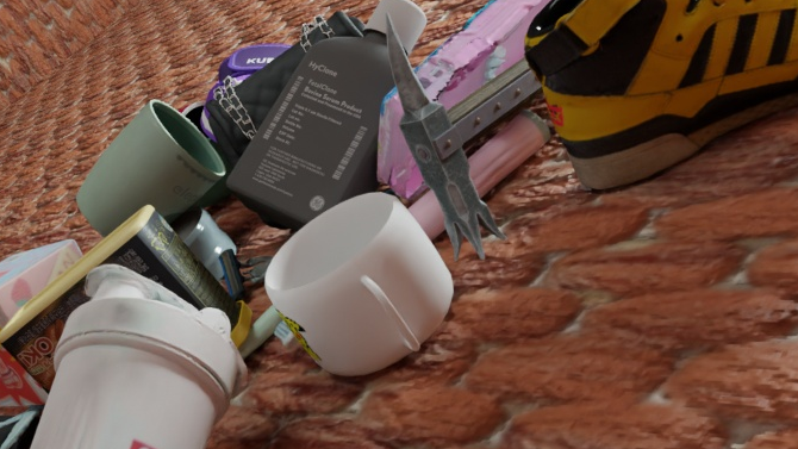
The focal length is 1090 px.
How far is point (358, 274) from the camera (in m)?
0.577
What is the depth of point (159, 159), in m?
0.865
